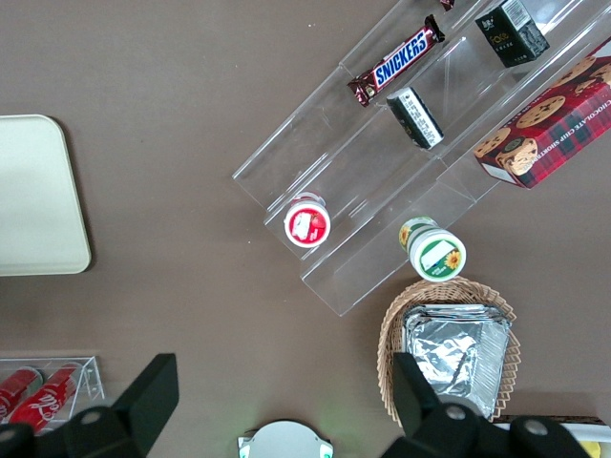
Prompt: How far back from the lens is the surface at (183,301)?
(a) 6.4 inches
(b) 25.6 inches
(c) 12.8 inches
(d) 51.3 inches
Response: (b) 25.6 inches

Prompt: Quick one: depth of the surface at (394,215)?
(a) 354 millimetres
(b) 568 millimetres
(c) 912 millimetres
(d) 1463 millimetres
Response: (b) 568 millimetres

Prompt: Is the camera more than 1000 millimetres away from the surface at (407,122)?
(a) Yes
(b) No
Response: (b) No

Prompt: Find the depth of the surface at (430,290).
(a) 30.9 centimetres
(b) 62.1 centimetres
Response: (b) 62.1 centimetres

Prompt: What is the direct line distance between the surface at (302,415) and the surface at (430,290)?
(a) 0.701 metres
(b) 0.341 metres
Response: (b) 0.341 metres

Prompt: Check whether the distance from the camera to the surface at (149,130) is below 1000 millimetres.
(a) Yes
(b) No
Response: (a) Yes

